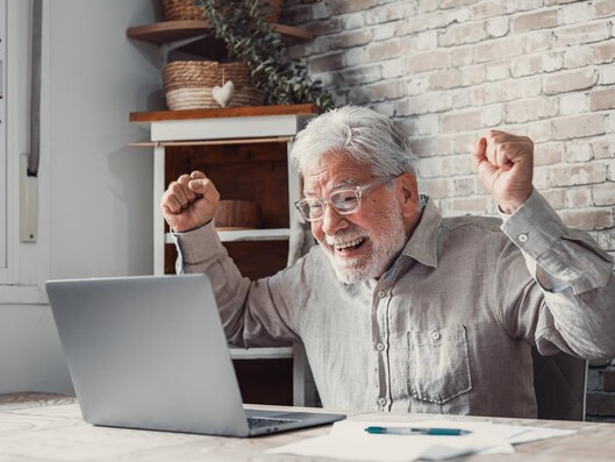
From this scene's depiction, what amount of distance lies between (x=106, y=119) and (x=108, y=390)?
1.75 m

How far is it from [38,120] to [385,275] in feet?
4.26

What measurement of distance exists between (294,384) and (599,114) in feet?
4.08

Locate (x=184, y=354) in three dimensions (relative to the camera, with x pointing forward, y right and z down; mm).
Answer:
(1405, -193, 193)

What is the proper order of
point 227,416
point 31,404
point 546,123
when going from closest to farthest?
point 227,416
point 31,404
point 546,123

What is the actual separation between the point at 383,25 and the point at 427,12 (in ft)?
0.55

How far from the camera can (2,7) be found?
282 cm

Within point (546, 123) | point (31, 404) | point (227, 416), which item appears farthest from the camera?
point (546, 123)

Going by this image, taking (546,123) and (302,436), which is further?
(546,123)

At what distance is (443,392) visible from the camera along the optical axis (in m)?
2.17

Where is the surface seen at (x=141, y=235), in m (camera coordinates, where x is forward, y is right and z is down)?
(3.22, -0.60, 0.02)

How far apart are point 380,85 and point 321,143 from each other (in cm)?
87

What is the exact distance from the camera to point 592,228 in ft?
8.76

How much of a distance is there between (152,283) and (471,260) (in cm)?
104

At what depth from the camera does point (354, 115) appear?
2.35 meters

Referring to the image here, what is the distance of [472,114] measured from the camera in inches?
115

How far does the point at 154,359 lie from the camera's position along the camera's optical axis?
146 cm

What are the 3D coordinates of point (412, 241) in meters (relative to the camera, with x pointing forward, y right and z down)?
(2.28, 0.27, 0.03)

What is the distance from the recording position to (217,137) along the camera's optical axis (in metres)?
2.96

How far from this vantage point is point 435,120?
9.79 feet

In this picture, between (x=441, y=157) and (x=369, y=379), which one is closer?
(x=369, y=379)

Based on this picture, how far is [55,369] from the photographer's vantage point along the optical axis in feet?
9.51

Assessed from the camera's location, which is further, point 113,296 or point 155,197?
point 155,197
